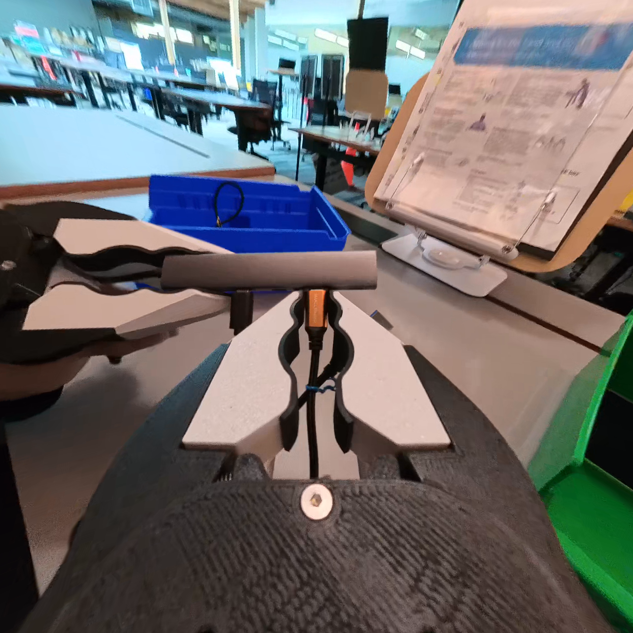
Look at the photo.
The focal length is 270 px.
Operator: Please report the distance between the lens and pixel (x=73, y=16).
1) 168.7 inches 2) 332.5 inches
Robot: 1
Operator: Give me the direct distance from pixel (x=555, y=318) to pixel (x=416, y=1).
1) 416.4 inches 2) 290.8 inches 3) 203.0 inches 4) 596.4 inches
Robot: 2
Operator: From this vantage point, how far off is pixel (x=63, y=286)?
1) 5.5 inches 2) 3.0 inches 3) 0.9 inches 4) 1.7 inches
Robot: 1
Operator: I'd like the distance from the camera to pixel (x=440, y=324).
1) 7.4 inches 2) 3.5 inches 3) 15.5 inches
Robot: 3
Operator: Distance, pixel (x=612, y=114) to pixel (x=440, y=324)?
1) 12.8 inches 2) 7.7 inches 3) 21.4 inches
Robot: 1
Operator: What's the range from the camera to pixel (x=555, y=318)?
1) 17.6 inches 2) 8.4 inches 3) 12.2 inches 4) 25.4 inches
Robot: 1
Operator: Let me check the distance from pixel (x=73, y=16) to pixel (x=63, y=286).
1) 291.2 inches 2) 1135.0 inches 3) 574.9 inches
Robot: 1
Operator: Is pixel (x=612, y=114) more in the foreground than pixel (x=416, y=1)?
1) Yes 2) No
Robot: 1
